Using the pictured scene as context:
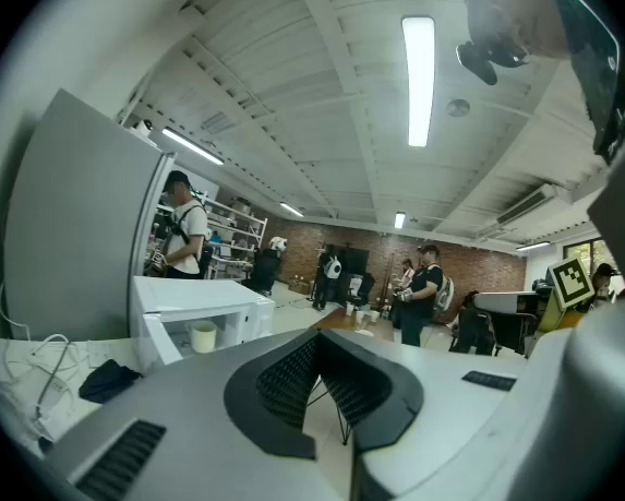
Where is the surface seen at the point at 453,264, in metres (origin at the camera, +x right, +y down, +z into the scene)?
(4.243, 0.469, 4.021)

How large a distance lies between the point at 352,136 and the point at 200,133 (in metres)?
2.690

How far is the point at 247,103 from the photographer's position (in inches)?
62.75

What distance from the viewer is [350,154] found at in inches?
90.65

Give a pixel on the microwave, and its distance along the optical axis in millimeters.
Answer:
(196, 303), 430 millimeters

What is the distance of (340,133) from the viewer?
75.13 inches

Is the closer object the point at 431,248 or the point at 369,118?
the point at 369,118

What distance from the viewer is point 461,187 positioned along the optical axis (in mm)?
2082

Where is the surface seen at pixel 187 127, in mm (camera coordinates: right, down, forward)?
(-2247, -2136, 2084)

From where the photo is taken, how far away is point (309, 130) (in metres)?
1.980

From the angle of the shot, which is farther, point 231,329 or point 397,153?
point 397,153

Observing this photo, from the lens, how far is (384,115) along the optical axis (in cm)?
138.3

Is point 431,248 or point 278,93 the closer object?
point 278,93

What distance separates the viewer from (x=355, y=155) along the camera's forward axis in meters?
2.305

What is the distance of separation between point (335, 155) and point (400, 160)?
1039 mm

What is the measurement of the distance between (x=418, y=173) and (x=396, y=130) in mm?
988

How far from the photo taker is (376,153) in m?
2.075

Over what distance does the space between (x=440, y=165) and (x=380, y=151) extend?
927 mm
